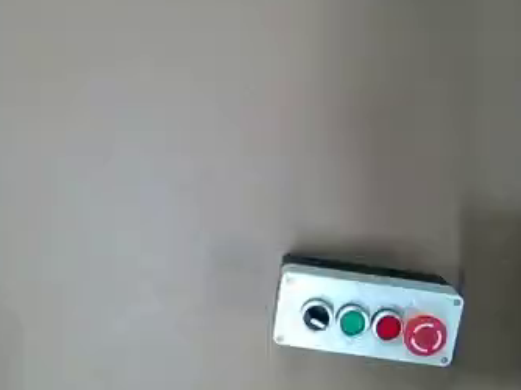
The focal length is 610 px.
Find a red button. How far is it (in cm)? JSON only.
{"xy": [426, 334], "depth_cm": 54.8}
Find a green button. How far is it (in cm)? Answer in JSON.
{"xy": [353, 322], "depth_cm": 55.4}
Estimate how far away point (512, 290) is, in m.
0.63
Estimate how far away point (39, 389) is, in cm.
65.0
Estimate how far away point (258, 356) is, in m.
0.64
